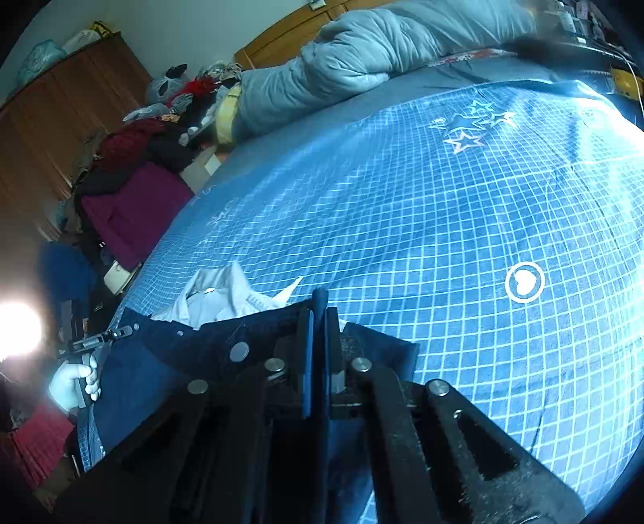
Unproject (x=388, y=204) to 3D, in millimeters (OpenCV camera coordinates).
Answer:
(79, -63, 276)

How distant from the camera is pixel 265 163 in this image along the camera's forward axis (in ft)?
2.167

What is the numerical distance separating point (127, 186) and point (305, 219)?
1142mm

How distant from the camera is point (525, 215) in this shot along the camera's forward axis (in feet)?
0.550

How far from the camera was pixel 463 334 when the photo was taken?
146 mm

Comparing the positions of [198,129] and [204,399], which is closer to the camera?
[204,399]

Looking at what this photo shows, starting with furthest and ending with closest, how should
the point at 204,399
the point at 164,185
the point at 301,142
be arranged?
the point at 164,185, the point at 301,142, the point at 204,399

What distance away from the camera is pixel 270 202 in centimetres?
45.0

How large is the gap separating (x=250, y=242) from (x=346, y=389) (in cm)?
34.3

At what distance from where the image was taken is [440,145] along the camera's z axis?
30.5 cm

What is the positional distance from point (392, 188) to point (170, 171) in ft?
4.343

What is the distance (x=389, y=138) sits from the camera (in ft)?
1.293

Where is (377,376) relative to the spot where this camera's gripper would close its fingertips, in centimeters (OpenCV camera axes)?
(1.8, 0.2, -5.6)

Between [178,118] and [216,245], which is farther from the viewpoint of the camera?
[178,118]

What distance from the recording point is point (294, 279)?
10.80 inches

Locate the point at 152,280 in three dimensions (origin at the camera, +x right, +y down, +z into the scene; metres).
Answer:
(-0.446, 0.057, 0.552)

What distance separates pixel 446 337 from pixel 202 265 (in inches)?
16.60

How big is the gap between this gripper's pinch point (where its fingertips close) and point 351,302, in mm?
91

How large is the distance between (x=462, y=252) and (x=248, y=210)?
0.405 metres

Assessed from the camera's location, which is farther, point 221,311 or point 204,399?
point 221,311

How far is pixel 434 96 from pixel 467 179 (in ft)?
1.125

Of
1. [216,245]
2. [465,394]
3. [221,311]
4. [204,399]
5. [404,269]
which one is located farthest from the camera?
[216,245]

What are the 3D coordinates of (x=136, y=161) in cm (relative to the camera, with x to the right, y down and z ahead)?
(-94.1, -50.3, 93.9)

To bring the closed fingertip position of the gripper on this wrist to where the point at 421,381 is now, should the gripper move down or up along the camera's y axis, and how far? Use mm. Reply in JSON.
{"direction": "down", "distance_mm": 45}

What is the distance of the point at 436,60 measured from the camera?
2.059 feet

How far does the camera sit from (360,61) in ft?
2.093

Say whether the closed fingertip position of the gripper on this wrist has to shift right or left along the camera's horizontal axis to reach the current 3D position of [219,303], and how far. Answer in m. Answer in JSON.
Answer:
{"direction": "left", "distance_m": 0.134}
